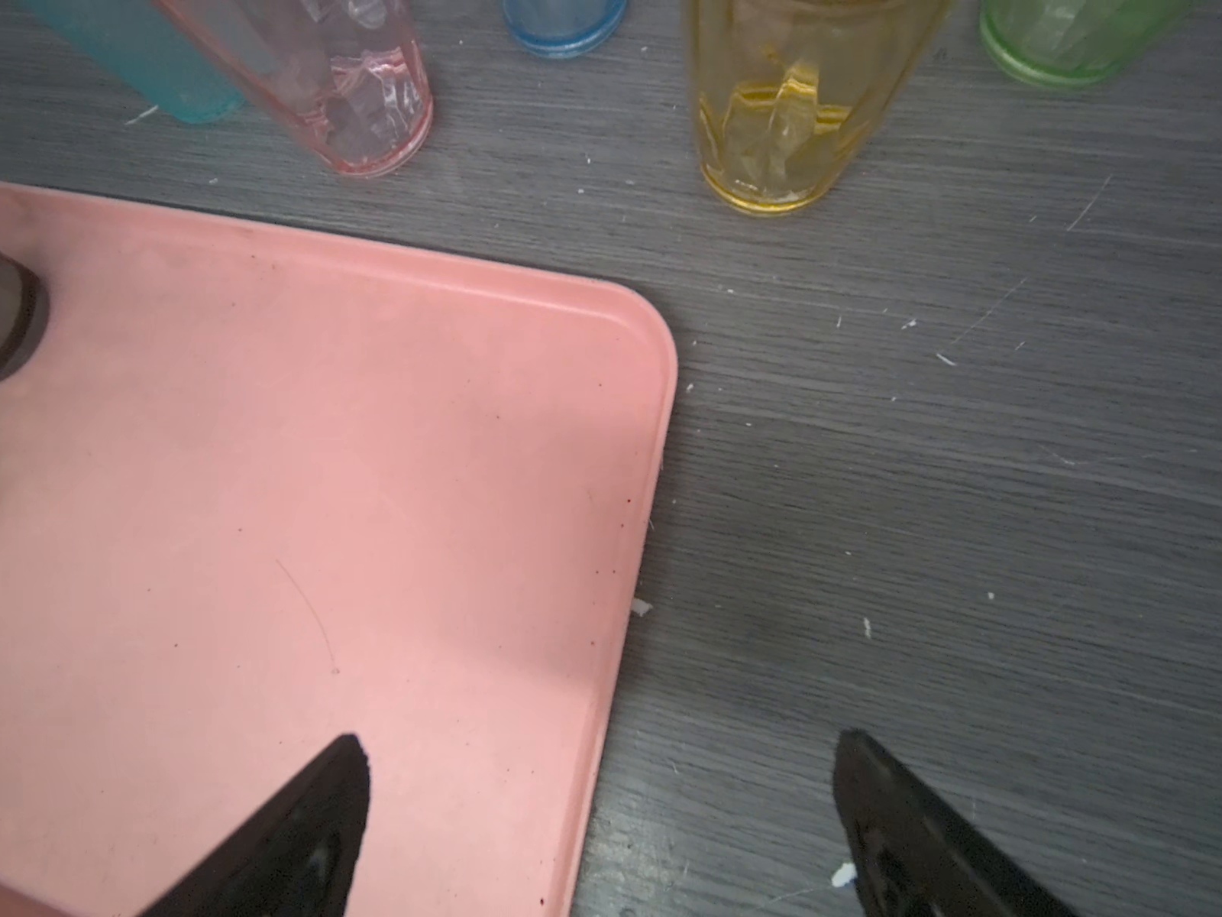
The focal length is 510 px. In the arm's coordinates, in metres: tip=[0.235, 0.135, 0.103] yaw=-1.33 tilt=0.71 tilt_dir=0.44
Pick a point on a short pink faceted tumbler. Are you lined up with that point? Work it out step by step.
Short pink faceted tumbler: pixel (321, 62)
Spot straight below the gripper: (644, 673)
Error right in the image ≈ -0.107 m
Error up in the image ≈ 0.201 m
Image right, in the arm's axes = (cos(yaw), sin(yaw)) = (cos(-1.33), sin(-1.33)) = (0.238, -0.971)
Image up, in the arm's axes = (-sin(yaw), cos(yaw)) = (0.971, 0.238)
Move = error right × image right + error up × image up = -0.107 × (0.238, -0.971) + 0.201 × (0.971, 0.238) = (0.170, 0.152) m
New position = tip + move = (0.235, 0.135) + (0.170, 0.152) = (0.405, 0.287) m
Distance to move = √(0.170² + 0.152²) = 0.228 m
Lined up (within 0.02 m)? 0.228 ≥ 0.02, so no
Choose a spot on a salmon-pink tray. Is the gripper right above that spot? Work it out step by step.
Salmon-pink tray: pixel (315, 450)
Spot straight below the gripper: (644, 673)
Error right in the image ≈ -0.135 m
Error up in the image ≈ 0.080 m
Image right, in the arm's axes = (cos(yaw), sin(yaw)) = (cos(-1.33), sin(-1.33)) = (0.238, -0.971)
Image up, in the arm's axes = (-sin(yaw), cos(yaw)) = (0.971, 0.238)
Move = error right × image right + error up × image up = -0.135 × (0.238, -0.971) + 0.080 × (0.971, 0.238) = (0.046, 0.150) m
New position = tip + move = (0.235, 0.135) + (0.046, 0.150) = (0.281, 0.285) m
Distance to move = √(0.046² + 0.150²) = 0.157 m
Lined up (within 0.02 m)? 0.157 ≥ 0.02, so no
